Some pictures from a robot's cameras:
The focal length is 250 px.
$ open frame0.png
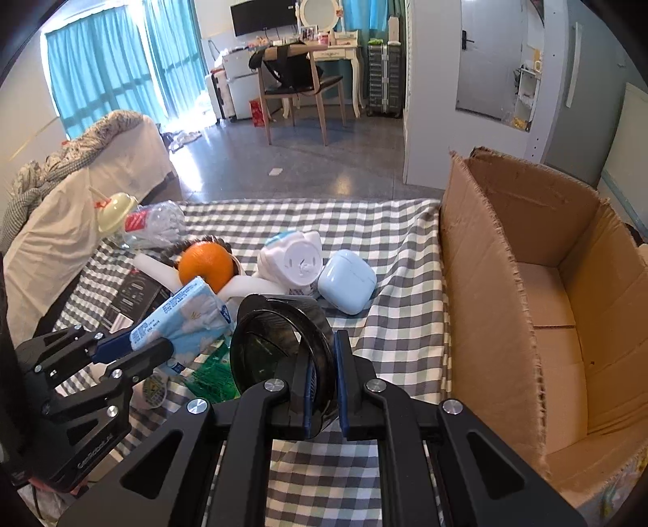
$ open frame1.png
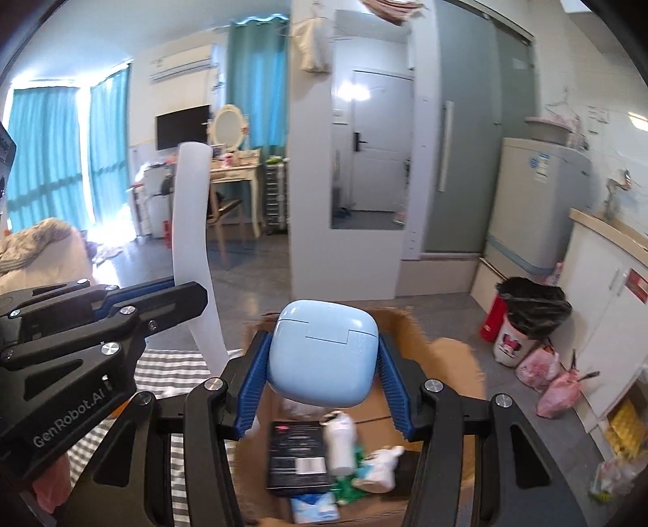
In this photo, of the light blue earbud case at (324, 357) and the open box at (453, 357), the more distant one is the open box.
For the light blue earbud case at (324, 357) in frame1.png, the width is 4.5 centimetres.
